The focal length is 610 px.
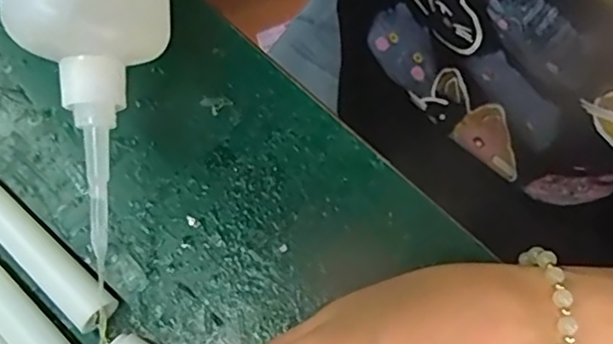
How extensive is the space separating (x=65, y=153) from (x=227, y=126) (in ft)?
0.224

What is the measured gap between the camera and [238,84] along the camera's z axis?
0.262 m

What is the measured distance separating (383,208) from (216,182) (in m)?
0.068

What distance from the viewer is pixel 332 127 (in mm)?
254

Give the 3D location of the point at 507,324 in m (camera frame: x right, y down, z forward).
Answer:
(0.061, 0.047, 0.182)

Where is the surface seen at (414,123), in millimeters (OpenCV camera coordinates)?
(80, -35, 458)

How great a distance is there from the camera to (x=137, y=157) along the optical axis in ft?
0.822

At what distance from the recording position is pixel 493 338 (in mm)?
180

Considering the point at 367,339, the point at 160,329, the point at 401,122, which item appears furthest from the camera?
the point at 401,122

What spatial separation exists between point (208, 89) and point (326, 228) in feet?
0.255

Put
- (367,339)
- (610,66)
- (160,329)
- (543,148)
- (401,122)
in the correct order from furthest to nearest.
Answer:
(401,122) → (543,148) → (610,66) → (160,329) → (367,339)

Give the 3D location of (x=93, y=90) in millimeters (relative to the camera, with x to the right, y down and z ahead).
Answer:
(-71, -27, 204)

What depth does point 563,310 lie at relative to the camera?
18.5cm

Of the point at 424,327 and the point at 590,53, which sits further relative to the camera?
the point at 590,53

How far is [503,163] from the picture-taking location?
1.327 feet

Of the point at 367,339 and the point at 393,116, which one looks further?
the point at 393,116

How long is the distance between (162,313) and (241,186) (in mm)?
59

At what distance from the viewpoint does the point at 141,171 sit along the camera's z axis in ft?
0.818

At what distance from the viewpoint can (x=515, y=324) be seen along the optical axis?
0.600 feet

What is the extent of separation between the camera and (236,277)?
236 mm

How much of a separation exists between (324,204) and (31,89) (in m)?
0.135

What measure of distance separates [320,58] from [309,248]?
0.867 ft

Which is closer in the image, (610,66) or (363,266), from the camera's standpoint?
(363,266)
